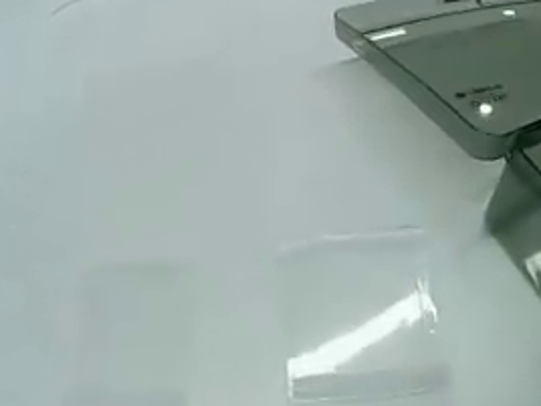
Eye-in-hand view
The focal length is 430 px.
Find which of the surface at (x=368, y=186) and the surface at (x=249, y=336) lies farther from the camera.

The surface at (x=368, y=186).

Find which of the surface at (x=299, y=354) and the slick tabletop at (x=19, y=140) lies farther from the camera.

The slick tabletop at (x=19, y=140).

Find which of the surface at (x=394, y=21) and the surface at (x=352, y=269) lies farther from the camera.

The surface at (x=394, y=21).

